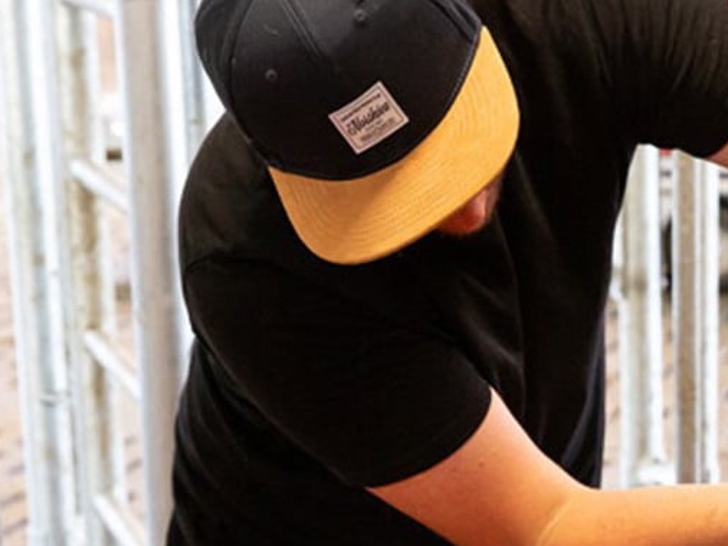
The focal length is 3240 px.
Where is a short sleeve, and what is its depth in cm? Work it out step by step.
Location: (337, 368)
Endpoints: (184, 286), (468, 437)
Span in the image = sqrt((468 - 184)^2 + (437 - 286)^2) = 322 px
Actual span ≈ 27.8 cm
Depth = focal length * actual span / span in the image = 3240 * 27.8 / 322 = 279.7 cm
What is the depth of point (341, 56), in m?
2.685
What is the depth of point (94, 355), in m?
4.336
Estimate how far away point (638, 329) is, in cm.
461.1
